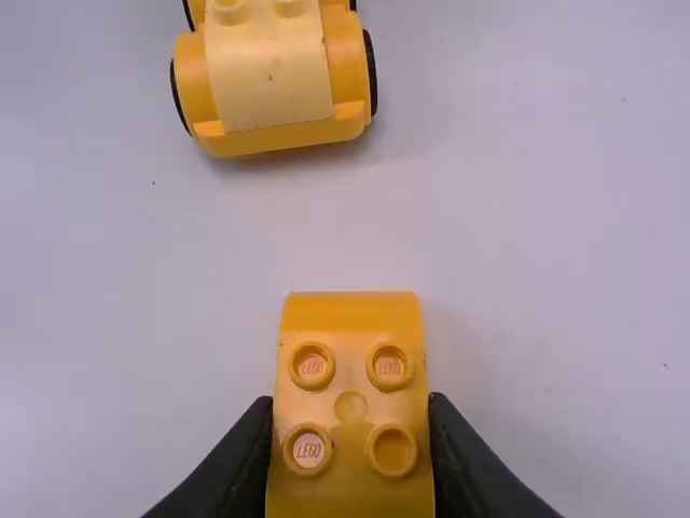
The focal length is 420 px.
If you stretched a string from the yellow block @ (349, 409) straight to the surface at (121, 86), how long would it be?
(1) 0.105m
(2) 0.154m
2
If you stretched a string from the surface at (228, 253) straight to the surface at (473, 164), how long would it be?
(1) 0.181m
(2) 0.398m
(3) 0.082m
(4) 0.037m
3
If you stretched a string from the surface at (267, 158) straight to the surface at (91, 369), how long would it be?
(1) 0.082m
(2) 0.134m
1
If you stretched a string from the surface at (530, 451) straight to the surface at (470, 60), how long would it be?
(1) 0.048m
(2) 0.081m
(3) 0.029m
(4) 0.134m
4
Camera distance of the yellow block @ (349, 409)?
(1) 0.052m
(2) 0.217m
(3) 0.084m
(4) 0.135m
3
